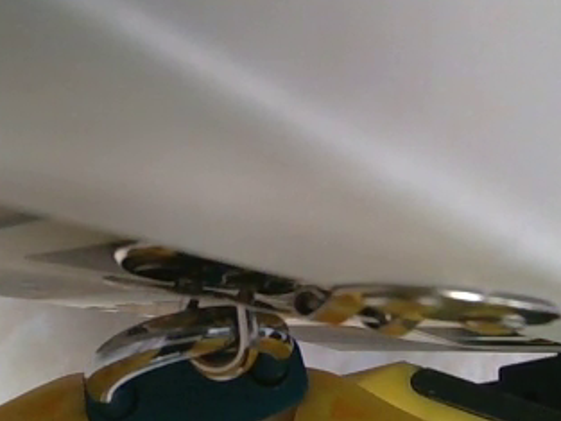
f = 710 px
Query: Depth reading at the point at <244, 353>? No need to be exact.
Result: 8 cm
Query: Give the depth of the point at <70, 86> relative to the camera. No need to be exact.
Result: 4 cm
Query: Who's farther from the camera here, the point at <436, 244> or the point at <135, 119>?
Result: the point at <436, 244>
